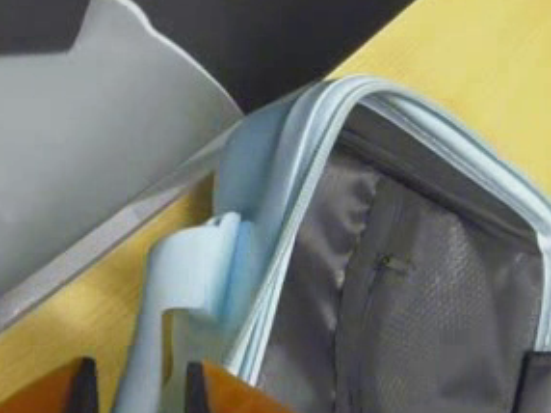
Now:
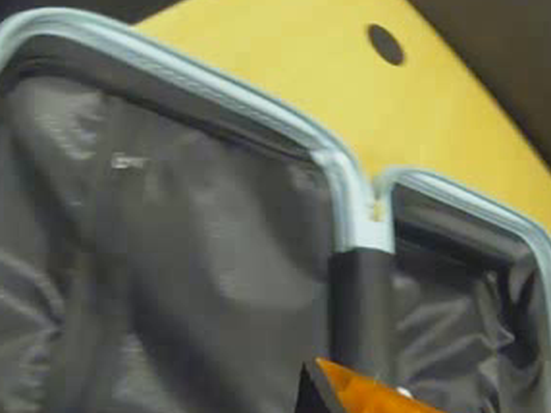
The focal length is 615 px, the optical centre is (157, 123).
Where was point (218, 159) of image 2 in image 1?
[461, 244]
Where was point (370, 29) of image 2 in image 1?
out of view
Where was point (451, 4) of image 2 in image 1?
out of view
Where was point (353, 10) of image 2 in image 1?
out of view
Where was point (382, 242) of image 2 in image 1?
out of view
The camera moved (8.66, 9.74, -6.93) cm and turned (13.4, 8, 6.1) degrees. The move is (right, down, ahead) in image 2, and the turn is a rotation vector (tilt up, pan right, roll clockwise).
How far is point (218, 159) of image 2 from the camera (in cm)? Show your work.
Match in image 1: (461, 244)
Lens distortion: too large to triangulate
Depth ≈ 33.8 cm
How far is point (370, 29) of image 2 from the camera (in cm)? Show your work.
Match in image 1: out of view, so can't triangulate
Depth ≈ 62.0 cm
